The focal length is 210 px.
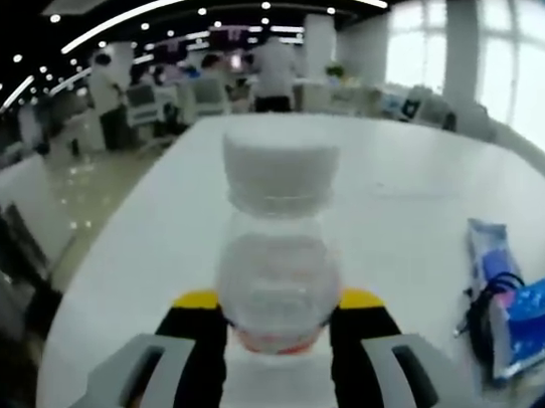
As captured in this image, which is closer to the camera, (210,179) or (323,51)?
(210,179)

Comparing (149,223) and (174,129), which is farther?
(174,129)

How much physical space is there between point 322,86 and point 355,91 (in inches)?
18.24

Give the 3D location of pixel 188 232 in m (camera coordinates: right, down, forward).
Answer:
(-0.111, 0.038, 0.266)

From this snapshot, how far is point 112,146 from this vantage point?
243.6cm

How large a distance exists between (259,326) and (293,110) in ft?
9.154

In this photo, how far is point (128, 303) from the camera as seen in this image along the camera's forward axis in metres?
0.172

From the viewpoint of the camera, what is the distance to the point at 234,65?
2.409 meters

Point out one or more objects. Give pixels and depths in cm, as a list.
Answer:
- white cap (282,169): 5.9 cm

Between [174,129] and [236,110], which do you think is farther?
[174,129]

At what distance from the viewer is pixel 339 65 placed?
2756 mm

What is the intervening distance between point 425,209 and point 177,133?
9.651ft

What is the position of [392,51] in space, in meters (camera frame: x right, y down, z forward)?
(2.282, -2.892, 2.821)

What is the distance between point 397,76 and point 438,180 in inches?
154.74

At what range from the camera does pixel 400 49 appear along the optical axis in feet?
8.488

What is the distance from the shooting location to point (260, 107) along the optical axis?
2253 mm

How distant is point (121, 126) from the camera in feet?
7.536

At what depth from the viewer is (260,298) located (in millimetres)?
75
